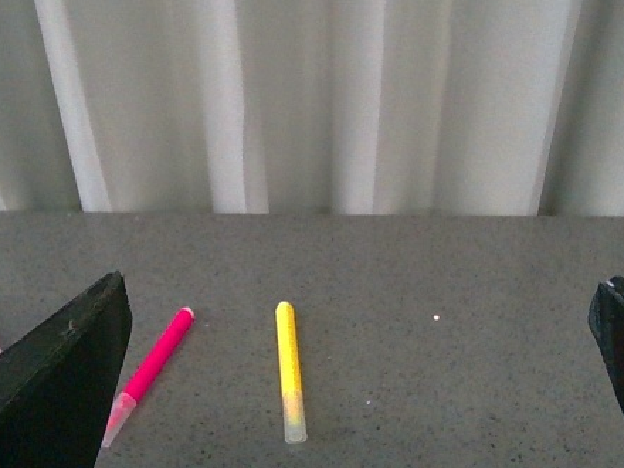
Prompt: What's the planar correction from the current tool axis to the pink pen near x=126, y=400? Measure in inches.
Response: left 5.5 / down 11.4

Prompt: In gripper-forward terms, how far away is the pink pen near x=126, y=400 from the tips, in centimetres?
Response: 19.6

